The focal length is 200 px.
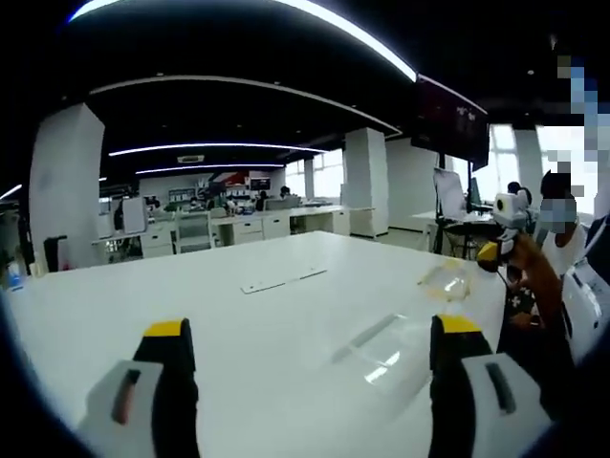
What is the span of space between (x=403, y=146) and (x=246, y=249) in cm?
501.8

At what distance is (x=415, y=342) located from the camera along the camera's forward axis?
28.5 cm

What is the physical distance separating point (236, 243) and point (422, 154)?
4539mm

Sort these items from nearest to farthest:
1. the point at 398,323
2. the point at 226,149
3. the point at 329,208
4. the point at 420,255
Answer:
the point at 398,323
the point at 420,255
the point at 329,208
the point at 226,149

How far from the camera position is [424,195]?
423.5 cm

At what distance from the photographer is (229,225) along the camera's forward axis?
8.195 ft

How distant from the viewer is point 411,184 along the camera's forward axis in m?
4.476

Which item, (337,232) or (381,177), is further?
(381,177)

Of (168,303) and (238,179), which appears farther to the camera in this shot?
(238,179)

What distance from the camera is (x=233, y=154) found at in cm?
589.8

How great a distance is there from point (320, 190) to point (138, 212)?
5.506 metres

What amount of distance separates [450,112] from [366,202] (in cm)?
377.8

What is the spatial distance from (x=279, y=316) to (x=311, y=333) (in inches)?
3.78

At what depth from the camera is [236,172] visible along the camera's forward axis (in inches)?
255.14

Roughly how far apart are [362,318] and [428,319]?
14.9 cm

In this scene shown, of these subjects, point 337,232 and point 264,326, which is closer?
point 264,326

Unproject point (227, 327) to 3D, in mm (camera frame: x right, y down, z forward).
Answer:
(-167, 210, 372)

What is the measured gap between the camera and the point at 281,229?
2.744 m

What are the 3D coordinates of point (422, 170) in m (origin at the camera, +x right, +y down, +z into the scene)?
(2.838, -1.418, 4.171)

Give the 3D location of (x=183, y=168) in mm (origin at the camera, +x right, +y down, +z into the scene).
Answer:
(-3998, -1954, 5531)

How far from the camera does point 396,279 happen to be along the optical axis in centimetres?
56.4

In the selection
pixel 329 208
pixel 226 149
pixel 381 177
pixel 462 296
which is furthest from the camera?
pixel 226 149

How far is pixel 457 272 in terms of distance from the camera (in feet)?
1.739
